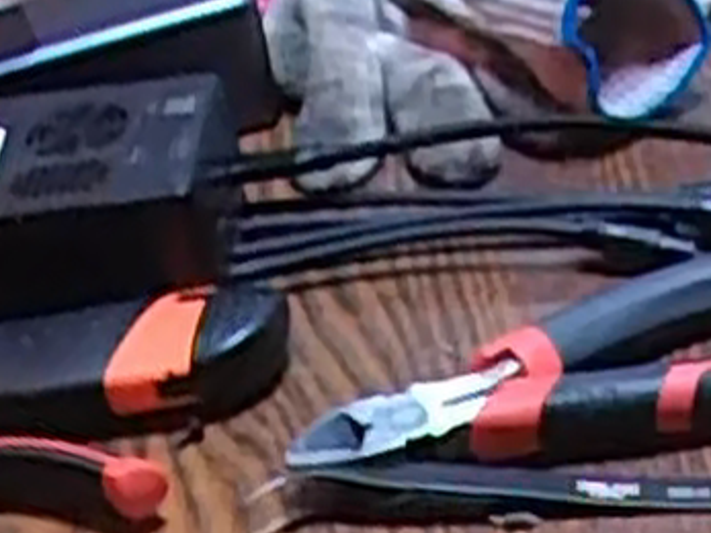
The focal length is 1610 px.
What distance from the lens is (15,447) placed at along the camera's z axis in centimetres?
40.8

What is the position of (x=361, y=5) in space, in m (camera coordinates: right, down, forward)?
(0.003, -0.096, 0.596)

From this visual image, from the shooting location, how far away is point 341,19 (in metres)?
0.580

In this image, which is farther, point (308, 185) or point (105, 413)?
point (308, 185)

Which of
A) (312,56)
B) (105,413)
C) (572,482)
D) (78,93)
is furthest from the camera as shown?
(312,56)

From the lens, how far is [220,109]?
0.505m

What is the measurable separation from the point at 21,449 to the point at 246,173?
0.123 meters

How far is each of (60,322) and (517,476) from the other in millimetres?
141

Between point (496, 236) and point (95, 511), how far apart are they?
0.483 feet

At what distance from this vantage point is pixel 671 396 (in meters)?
0.388

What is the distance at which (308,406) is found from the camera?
436 mm

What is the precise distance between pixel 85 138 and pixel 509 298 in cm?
13.2

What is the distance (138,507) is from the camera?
399 millimetres

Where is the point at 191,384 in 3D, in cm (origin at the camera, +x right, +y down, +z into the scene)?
(-4.3, 3.1, 43.2)

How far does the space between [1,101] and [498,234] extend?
6.04 inches

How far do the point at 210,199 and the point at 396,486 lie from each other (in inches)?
5.28

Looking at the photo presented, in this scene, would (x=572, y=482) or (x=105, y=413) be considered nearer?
(x=572, y=482)

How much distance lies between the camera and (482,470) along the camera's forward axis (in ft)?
1.270

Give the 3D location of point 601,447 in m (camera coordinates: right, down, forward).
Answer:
(0.060, 0.044, 0.390)

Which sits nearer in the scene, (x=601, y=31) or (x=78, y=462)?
(x=78, y=462)

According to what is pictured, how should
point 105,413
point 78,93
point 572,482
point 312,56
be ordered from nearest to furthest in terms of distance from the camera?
point 572,482
point 105,413
point 78,93
point 312,56

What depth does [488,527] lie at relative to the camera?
382 mm

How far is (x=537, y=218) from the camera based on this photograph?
0.470 meters
